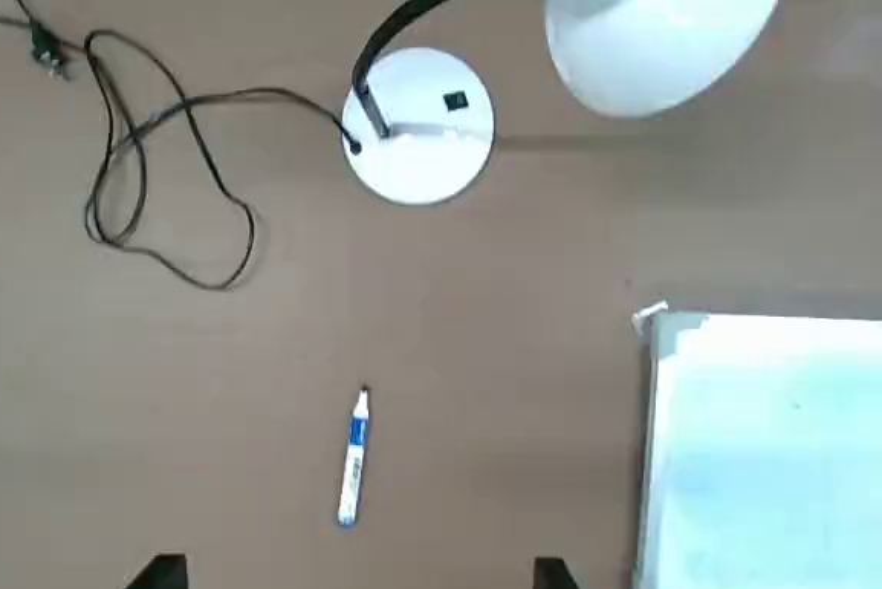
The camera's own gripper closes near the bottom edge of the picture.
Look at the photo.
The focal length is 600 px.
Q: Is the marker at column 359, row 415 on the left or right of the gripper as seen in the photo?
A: Left.
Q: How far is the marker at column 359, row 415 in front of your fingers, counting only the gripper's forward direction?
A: Around 403 millimeters.
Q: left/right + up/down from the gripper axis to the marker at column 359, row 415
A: Left: 32 millimeters, down: 40 millimeters.
